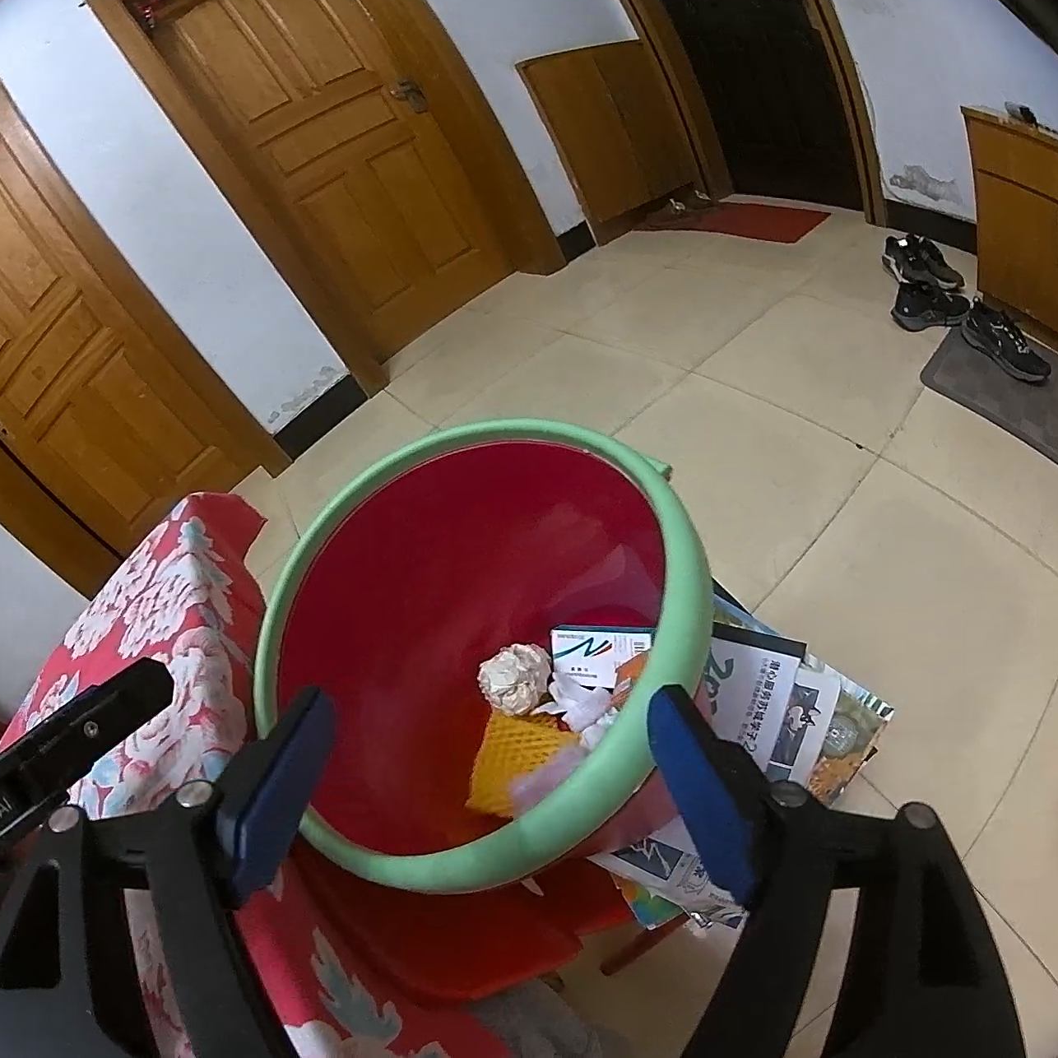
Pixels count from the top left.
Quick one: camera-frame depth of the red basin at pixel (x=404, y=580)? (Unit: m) Somewhere near 0.35 m.
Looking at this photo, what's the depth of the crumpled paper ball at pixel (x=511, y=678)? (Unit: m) Depth: 0.39 m.
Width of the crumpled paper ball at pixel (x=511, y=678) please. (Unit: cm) I'd estimate 6 cm.
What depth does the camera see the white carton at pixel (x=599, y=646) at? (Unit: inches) Depth: 16 in.
